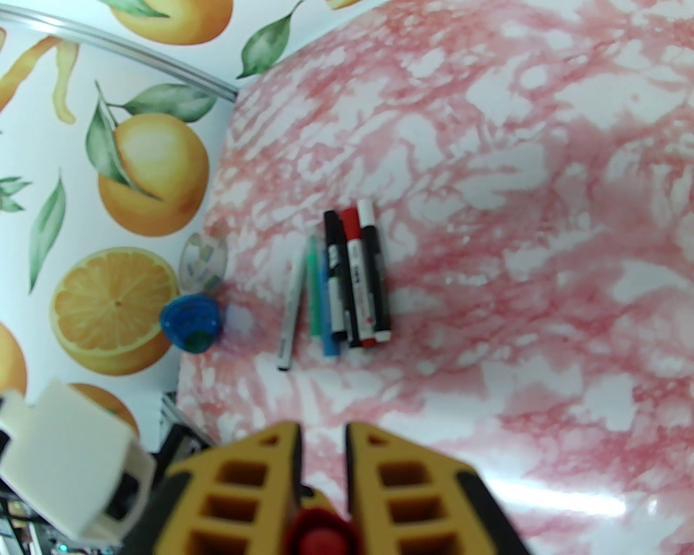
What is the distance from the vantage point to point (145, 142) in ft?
2.235

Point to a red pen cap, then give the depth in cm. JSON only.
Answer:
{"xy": [351, 224], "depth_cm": 37.1}

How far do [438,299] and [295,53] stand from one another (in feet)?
1.766

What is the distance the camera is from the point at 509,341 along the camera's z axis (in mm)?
240

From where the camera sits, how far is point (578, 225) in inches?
8.44

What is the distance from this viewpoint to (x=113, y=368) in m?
0.640

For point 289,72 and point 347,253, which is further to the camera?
point 289,72

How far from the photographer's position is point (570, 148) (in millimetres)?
224

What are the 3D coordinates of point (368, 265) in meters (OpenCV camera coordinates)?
(0.040, 0.003, 0.341)

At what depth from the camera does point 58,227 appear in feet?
1.842

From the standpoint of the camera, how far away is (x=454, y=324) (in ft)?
0.914

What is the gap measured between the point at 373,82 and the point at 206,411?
562 mm

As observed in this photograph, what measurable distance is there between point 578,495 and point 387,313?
0.781 feet

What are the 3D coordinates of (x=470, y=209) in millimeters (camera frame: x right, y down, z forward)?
(123, -44, 288)

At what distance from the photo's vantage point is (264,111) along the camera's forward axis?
61.4 cm

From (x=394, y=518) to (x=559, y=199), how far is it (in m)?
0.257

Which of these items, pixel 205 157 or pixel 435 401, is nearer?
pixel 435 401

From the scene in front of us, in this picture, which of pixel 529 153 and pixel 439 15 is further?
pixel 439 15
